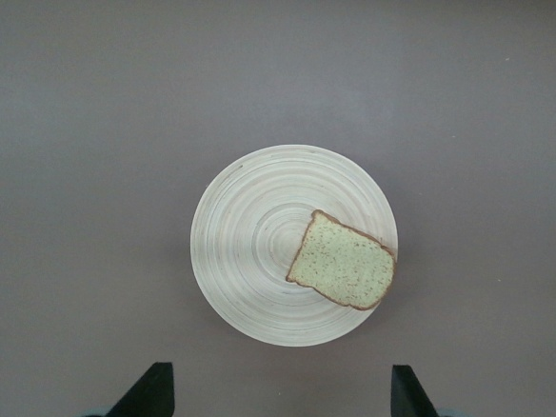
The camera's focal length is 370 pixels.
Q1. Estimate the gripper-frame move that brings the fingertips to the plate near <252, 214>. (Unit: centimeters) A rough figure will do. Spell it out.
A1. Left: seven centimetres / up: five centimetres / forward: thirty-nine centimetres.

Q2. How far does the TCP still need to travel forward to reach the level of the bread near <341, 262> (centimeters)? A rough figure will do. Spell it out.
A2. Thirty-seven centimetres.

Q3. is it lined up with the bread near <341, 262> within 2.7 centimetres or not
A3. No.

